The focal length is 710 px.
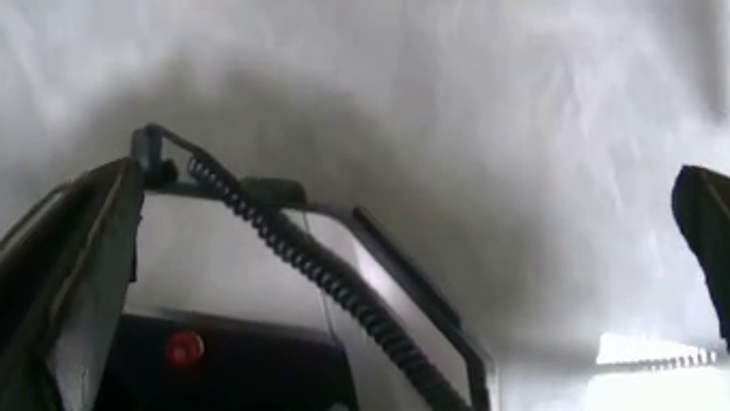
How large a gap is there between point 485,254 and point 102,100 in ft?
1.56

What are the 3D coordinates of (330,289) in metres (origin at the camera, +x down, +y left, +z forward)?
(0.058, 0.024, 0.490)

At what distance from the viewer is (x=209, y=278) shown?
0.55 meters

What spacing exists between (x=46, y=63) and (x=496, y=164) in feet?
1.78

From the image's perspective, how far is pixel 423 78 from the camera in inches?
29.37

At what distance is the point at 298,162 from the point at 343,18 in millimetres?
163

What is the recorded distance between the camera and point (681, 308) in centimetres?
71.7

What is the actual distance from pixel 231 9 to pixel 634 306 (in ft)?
1.76

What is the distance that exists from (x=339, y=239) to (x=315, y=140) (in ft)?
0.89

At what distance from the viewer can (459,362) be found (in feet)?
1.70

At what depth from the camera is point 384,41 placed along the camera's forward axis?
752mm

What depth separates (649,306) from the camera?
725 millimetres

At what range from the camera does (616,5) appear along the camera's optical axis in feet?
2.30

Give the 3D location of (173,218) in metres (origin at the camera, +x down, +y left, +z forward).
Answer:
(0.010, 0.148, 0.548)

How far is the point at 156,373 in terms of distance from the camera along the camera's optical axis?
57.6 centimetres

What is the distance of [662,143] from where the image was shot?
2.311 feet

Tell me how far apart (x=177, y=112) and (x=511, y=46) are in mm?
377

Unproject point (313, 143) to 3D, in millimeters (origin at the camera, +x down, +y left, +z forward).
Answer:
(-68, 57, 778)
